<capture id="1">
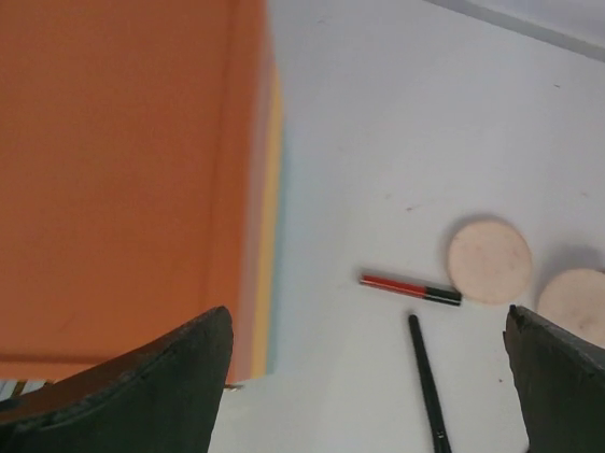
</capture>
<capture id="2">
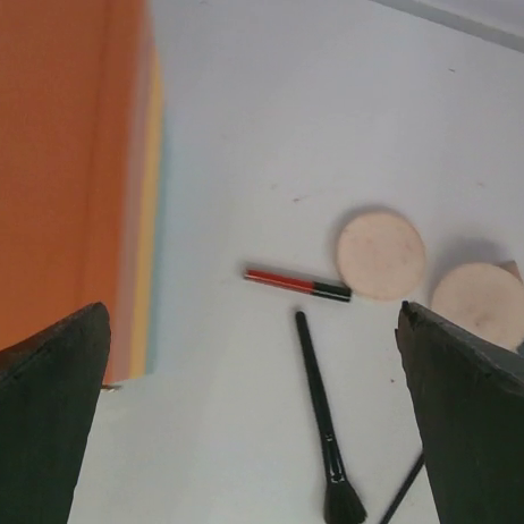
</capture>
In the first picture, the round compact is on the right.
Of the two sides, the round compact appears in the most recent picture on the right.
